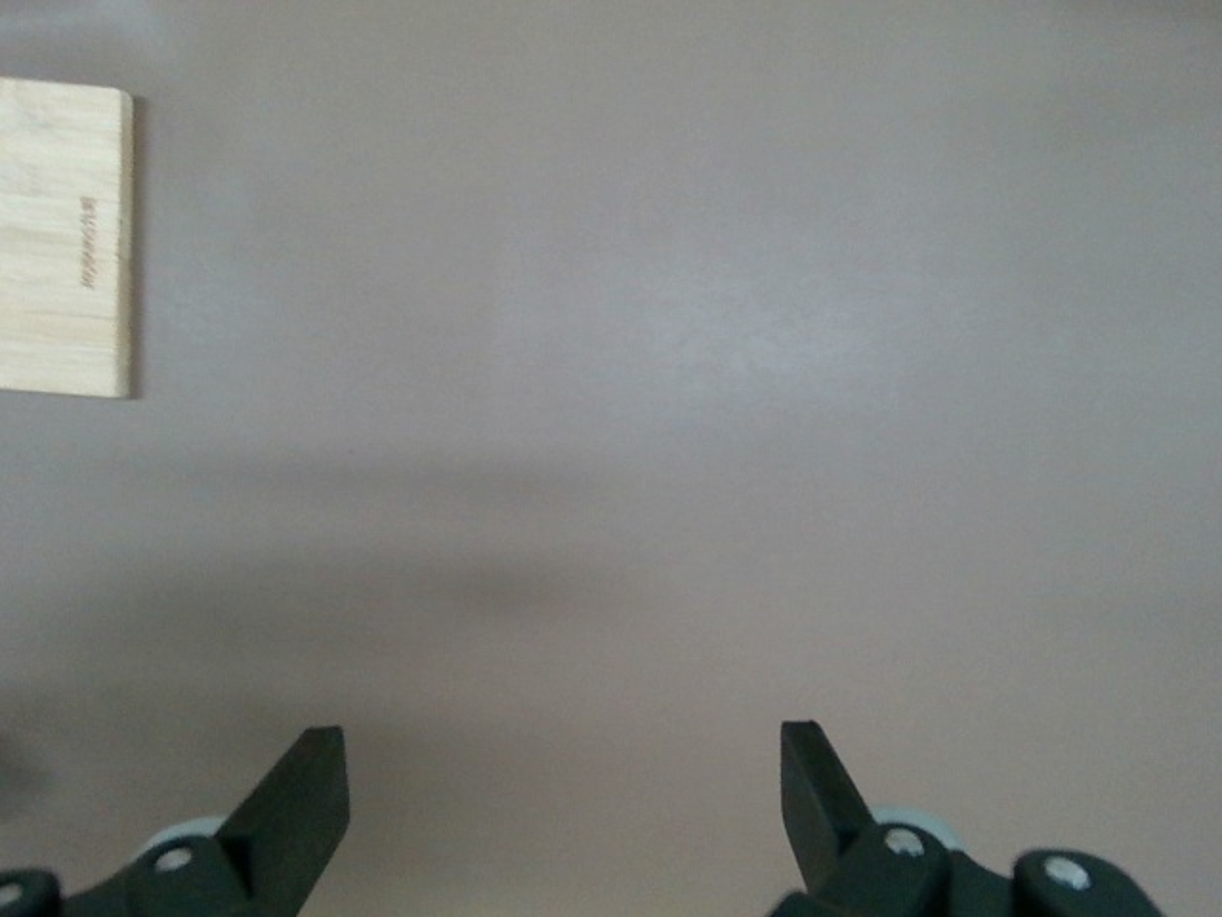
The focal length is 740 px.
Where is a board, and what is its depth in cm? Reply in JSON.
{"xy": [65, 134], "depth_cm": 57.0}
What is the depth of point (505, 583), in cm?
61.5
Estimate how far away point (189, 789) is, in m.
0.636
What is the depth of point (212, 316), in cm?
59.6
